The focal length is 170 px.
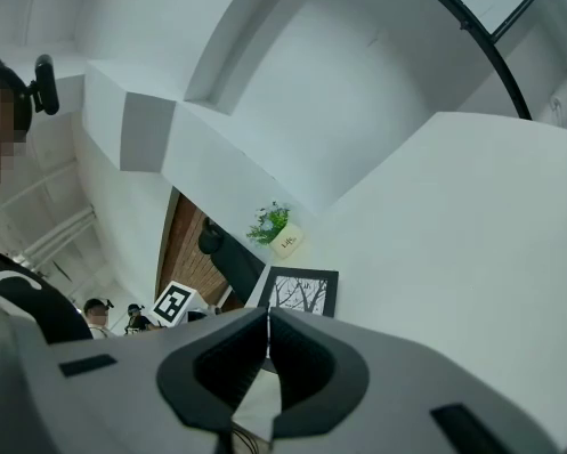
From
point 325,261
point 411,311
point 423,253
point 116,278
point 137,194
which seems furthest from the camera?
point 116,278

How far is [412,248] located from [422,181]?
14.8 centimetres

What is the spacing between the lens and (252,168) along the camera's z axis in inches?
23.70

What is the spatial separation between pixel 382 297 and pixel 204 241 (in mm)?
1045

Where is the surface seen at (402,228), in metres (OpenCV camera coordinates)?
(0.185, 0.003, 0.242)

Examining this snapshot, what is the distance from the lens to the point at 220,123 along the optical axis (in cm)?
59.7

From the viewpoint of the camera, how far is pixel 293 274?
270 mm

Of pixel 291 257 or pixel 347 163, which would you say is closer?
pixel 291 257

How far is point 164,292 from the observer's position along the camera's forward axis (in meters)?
0.23

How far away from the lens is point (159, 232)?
1212mm

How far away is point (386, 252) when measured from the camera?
0.784 ft

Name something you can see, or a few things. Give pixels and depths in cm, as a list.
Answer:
- pot (282, 232): 56.4 cm

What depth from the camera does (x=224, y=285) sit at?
4.925 ft

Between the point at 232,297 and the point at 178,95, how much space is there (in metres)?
1.44

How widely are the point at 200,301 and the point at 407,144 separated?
0.61 m

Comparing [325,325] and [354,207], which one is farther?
[354,207]

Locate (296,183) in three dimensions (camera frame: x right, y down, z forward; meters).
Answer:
(0.051, -0.175, 0.674)

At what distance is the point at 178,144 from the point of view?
0.63 meters
